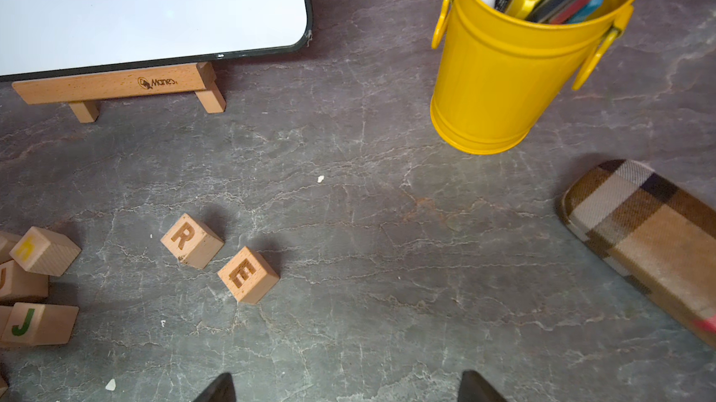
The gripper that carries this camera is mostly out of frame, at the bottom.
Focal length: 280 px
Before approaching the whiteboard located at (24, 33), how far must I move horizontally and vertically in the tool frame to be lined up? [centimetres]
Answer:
left: 29.3 cm, up: 12.5 cm
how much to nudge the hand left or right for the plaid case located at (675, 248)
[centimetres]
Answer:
right: 21.2 cm
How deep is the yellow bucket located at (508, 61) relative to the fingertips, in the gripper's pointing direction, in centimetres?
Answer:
13.3 cm
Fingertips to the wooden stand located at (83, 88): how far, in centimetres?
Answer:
34.8 cm
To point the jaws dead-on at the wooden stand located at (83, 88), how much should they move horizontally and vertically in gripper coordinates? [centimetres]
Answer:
left: 24.9 cm, up: 8.3 cm
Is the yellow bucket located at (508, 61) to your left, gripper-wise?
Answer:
no
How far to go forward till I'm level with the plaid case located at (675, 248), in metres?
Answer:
0.096 m
